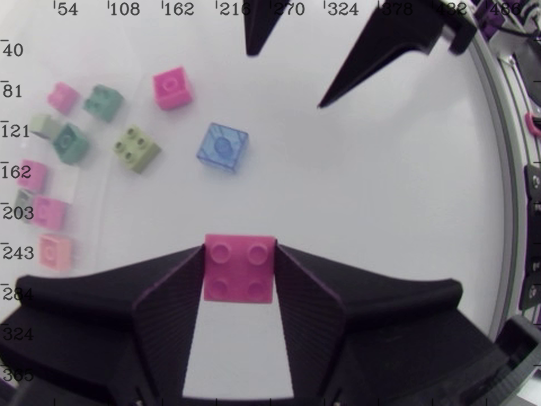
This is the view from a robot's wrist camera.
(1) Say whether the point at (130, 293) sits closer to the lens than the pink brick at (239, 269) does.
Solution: yep
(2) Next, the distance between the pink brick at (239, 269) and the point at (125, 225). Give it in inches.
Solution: 5.9 in
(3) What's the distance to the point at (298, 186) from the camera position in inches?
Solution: 8.2 in
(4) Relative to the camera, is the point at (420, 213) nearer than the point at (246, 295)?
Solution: nope
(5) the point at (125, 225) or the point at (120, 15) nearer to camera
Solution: the point at (125, 225)
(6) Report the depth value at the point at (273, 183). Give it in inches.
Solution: 8.2 in
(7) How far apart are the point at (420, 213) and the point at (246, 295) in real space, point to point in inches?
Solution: 7.3 in
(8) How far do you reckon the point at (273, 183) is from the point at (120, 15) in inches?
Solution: 12.7 in
